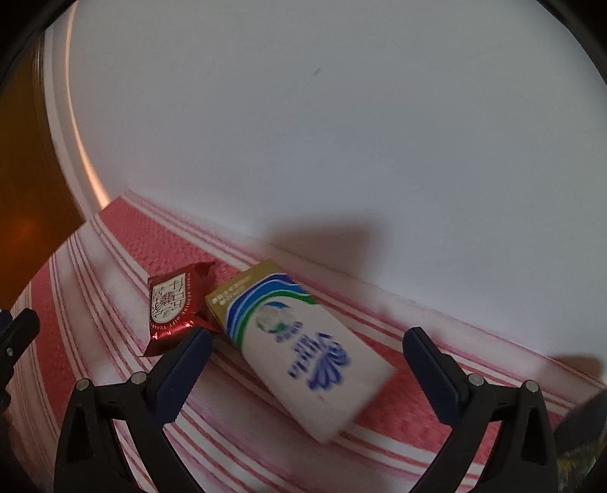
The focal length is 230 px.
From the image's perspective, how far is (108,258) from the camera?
0.632ft

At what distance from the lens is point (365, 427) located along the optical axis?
0.099 metres

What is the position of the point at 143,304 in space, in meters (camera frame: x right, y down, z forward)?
(-0.130, 0.038, 0.155)

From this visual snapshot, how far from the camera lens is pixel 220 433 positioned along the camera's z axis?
0.318 feet

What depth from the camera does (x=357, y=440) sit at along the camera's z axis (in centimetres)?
9.5

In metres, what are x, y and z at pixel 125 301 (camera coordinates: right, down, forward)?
(-0.153, 0.037, 0.156)

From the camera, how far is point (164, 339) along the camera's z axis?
0.349 ft

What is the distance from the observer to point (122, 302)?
6.11 inches

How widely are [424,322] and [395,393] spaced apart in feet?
0.183

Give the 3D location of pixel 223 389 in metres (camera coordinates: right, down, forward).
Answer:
(-0.047, 0.077, 0.116)

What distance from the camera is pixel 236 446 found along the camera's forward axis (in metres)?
0.093

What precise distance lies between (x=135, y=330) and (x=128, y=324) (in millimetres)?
12

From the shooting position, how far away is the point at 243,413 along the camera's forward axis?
107mm

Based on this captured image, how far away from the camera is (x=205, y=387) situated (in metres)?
0.115
